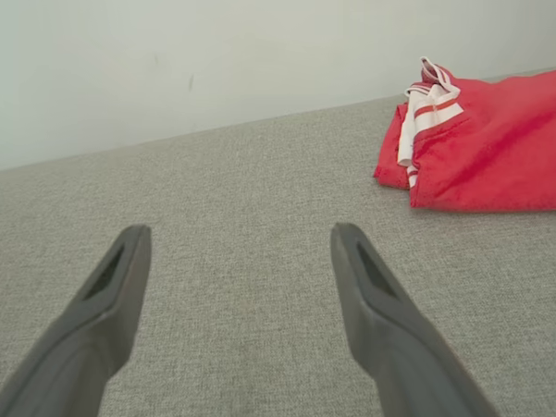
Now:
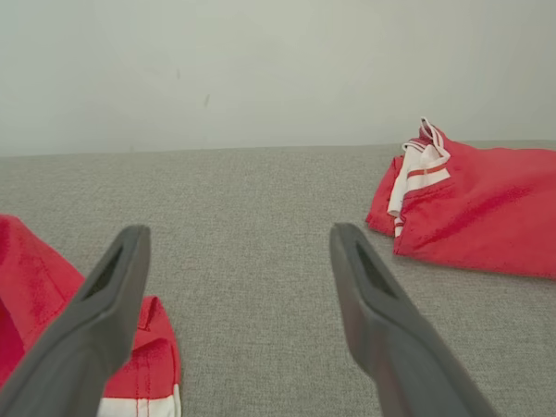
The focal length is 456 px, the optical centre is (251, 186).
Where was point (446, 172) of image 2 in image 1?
[458, 107]
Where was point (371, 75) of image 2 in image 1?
[361, 28]
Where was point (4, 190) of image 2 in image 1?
out of view
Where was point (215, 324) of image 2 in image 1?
[215, 315]
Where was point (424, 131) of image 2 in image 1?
[427, 73]
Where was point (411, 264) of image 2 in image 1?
[433, 216]
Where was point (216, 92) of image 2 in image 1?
[199, 74]
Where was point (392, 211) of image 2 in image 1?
[403, 160]
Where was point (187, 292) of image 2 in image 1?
[181, 284]
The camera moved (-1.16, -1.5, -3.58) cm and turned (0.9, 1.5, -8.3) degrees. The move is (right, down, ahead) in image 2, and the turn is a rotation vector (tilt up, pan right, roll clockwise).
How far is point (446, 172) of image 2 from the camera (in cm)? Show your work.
Match in image 1: (458, 107)
Lens distortion: small
With the camera's turn undone = (458, 107) rotated by (-0.9, -1.5, 8.3) degrees = (452, 145)
Parallax in y = 145 − 172 = -27 px
Pixels from centre = 145 − 186 = -41 px
Depth = (focal length × move down − pixels from centre × move ahead) / parallax = (456 × (-1.5) − (-41) × (-3.58)) / (-27) = (-684 − 146.78) / (-27) = -830.78 / (-27) = 30.8 cm
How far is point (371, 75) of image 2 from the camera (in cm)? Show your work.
Match in image 1: (361, 28)
Lens distortion: small
With the camera's turn undone = (361, 28) rotated by (-0.9, -1.5, 8.3) degrees = (369, 53)
Parallax in y = 53 − 75 = -22 px
Pixels from centre = 53 − 186 = -133 px
Depth = (focal length × move down − pixels from centre × move ahead) / parallax = (456 × (-1.5) − (-133) × (-3.58)) / (-22) = (-684 − 476.14) / (-22) = -1160.14 / (-22) = 52.7 cm
